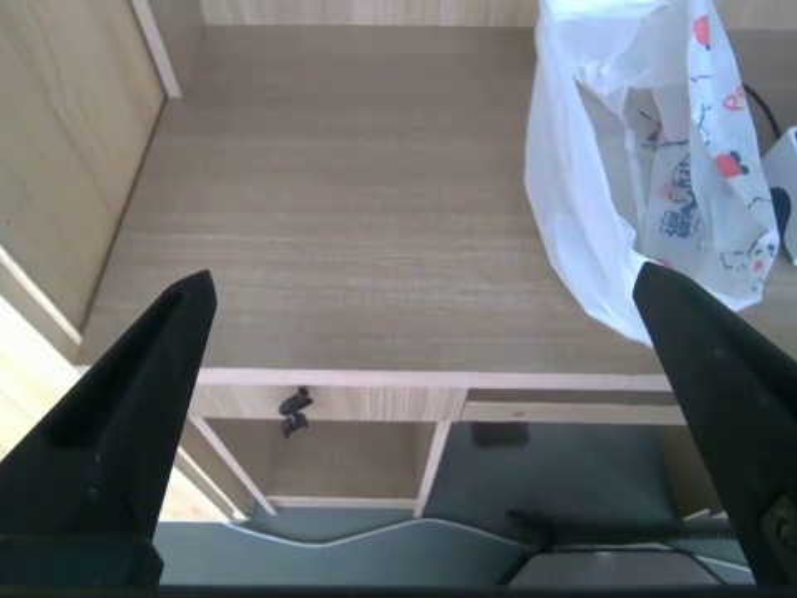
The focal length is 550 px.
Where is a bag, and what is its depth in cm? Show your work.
Position in the image: (638, 185)
Endpoints: (527, 189), (755, 133)
Size in the image = √((755 - 527)² + (189 - 133)²) = 235 px
Real size ≈ 20.3 cm
Depth = focal length · real size / size in the image = 550 · 20.3 / 235 = 47.5 cm
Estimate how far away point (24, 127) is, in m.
0.36
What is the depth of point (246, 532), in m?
1.01
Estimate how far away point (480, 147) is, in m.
0.55
